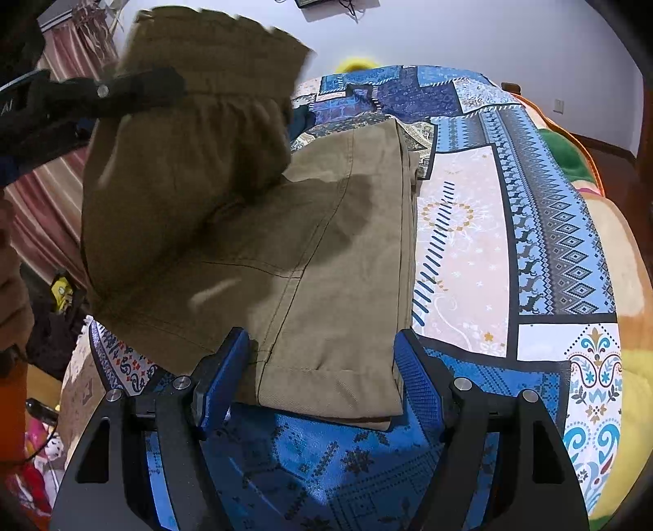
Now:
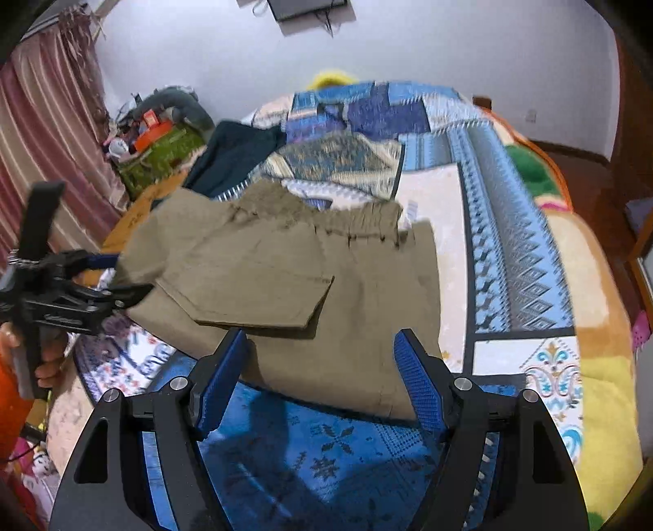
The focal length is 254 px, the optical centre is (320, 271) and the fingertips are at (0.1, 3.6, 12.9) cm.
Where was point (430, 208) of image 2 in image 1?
[467, 189]
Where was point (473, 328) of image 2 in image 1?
[517, 309]
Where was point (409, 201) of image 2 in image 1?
[445, 182]
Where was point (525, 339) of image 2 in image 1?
[569, 324]
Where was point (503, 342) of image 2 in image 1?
[546, 326]
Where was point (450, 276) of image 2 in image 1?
[491, 255]
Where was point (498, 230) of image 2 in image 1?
[538, 211]
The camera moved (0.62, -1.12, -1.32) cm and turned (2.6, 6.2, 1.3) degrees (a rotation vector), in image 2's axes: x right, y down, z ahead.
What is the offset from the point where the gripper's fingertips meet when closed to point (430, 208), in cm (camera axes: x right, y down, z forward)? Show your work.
In image 1: (467, 189)
Lens distortion: too large to triangulate
Depth ≈ 27.3 cm
Right of the camera ≈ 13.0 cm
Down from the camera ≈ -7.4 cm
Offset = (right, down, depth) - fingertips = (13.0, -7.4, 27.3) - (0.1, 3.6, 12.9) = (12.9, -11.0, 14.4) cm
Between the fingers? no
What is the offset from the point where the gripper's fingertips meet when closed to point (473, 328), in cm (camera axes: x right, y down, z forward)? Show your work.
In image 1: (517, 309)
Lens distortion: too large to triangulate
Depth ≈ 15.2 cm
Right of the camera ≈ 10.8 cm
Down from the camera ≈ 4.0 cm
Offset = (right, down, depth) - fingertips = (10.8, 4.0, 15.2) - (0.1, 3.6, 12.9) = (10.7, 0.4, 2.3) cm
Between the fingers? no
